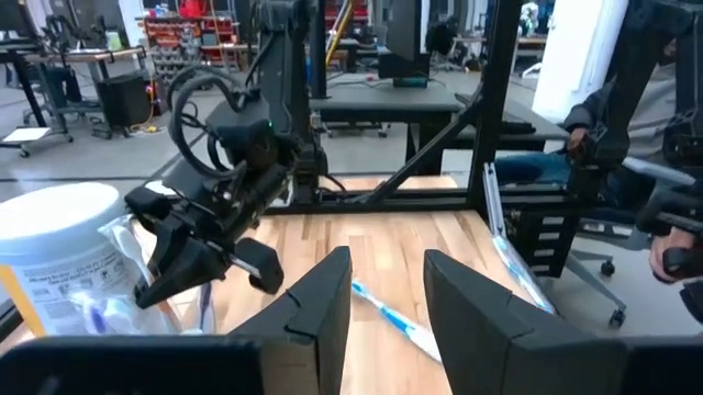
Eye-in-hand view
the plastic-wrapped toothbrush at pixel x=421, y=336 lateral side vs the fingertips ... Right.
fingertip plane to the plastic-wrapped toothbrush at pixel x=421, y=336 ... 0.27 m.
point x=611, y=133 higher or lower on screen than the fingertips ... Higher.
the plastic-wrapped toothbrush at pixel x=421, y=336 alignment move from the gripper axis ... Right: 0.07 m, down: 0.26 m.
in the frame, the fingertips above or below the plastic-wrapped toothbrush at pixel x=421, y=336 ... Above.
